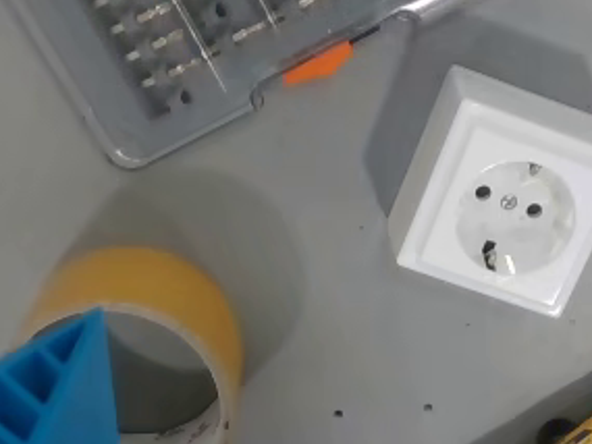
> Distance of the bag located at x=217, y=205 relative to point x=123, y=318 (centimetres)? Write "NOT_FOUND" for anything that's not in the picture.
NOT_FOUND
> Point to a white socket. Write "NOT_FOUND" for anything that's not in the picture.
x=512, y=191
